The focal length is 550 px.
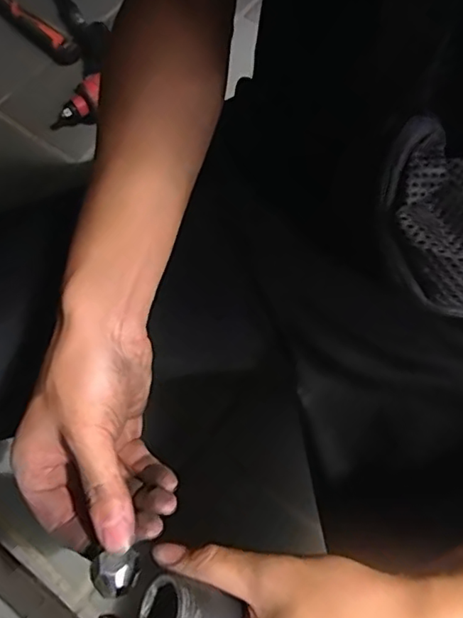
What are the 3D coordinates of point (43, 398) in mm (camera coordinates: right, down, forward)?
(-97, 45, 288)

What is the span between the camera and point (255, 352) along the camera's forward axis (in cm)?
45.0

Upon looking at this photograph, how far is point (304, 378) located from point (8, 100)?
0.763 m

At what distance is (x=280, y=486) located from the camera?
60.6cm

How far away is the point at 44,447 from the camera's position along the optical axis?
289 millimetres

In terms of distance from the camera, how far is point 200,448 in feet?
2.178

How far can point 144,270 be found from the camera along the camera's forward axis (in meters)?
0.322

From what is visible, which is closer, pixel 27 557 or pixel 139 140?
pixel 139 140

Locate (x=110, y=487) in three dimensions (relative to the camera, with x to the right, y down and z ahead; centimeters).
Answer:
(-6.0, 8.7, 27.7)

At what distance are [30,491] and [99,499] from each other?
0.047 metres

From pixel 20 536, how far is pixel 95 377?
442 millimetres

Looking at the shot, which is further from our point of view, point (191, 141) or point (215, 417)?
point (215, 417)

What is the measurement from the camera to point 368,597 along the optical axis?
0.243m

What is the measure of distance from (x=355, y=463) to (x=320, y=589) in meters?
0.147

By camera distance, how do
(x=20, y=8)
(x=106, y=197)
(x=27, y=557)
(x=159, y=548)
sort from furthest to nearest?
(x=20, y=8)
(x=27, y=557)
(x=106, y=197)
(x=159, y=548)

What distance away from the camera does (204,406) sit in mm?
690

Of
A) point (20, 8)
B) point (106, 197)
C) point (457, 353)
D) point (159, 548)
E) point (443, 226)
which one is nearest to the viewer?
point (443, 226)

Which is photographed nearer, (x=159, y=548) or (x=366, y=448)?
(x=159, y=548)

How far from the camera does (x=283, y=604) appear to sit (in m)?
0.245

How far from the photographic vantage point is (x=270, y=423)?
64.2 centimetres

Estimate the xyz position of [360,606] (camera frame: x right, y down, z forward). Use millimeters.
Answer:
(54, 124, 241)

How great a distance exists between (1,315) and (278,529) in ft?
1.204

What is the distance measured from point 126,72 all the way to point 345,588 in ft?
0.996
